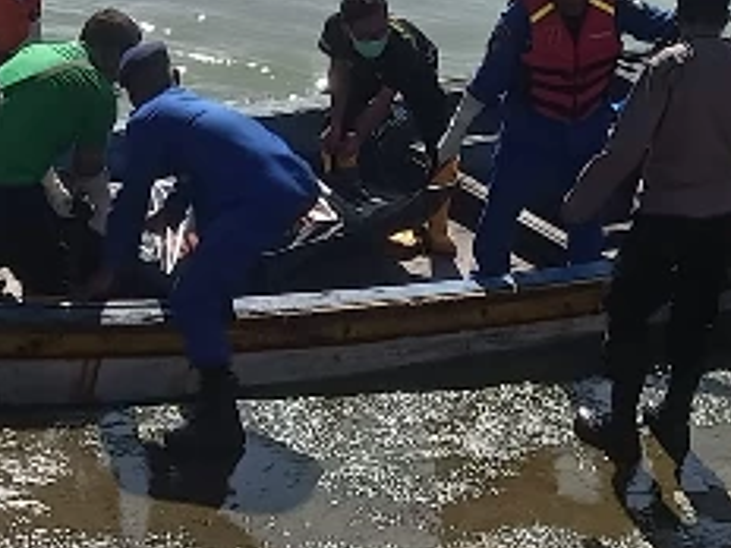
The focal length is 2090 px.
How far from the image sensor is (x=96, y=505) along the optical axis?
8155 mm

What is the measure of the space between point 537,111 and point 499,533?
208cm

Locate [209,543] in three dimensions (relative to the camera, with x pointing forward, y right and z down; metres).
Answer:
(7.95, -0.59, 1.02)

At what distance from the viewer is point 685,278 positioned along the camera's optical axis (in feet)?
27.6

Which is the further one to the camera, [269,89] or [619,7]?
[269,89]

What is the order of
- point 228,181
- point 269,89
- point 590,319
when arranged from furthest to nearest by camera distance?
point 269,89
point 590,319
point 228,181

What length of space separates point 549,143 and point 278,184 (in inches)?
64.8

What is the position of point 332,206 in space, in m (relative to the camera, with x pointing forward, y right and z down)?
(9.93, -0.16, -0.32)

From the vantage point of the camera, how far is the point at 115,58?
844 centimetres

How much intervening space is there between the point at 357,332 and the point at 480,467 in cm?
84

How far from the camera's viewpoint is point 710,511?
860 centimetres

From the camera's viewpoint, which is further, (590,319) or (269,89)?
(269,89)

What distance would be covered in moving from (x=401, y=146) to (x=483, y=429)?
7.22ft

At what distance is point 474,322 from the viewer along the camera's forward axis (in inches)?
373

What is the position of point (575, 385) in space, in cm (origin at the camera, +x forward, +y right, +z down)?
(969, 97, 52)

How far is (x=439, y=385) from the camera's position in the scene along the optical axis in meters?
9.61

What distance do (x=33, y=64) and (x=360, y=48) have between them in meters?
2.12

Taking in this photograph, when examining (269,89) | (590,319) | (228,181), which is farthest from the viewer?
(269,89)

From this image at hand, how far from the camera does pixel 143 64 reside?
27.4ft

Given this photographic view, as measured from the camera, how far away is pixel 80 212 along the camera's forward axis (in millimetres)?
8920

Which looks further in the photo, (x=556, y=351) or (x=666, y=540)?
(x=556, y=351)

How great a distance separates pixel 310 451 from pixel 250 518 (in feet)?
2.19

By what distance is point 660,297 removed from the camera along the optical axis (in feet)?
27.8
